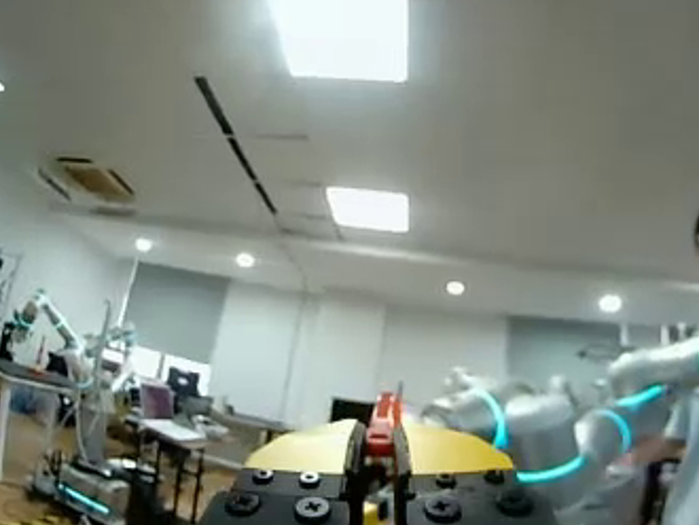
Give me the difference in range between pixel 147,100 and pixel 149,426, the first being farther. (Unit: feet) No need to be exact. Answer in JSON.
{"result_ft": 1}
How much distance separates the camera from pixel 236,24? (Unit: feet) No need to be exact. Answer in JSON.
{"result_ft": 6}
Camera distance of pixel 587,259? (Unit: feet) No need to be exact. Answer in JSON.
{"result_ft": 12}
10 ft — is pixel 151,39 closer than that to the camera? Answer in JSON.
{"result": true}
I'd like to know the distance between pixel 543,401 and pixel 149,426. (Unit: feet) No need to be exact. Answer in JSON.
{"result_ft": 7}
Which sits further from the lens, pixel 289,104 or pixel 543,401? Answer in JSON.
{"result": "pixel 289,104"}
Length of the straight line joining pixel 236,24 and pixel 289,104? (Unit: feet) No need to be exact. Answer in JSON.
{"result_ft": 2}
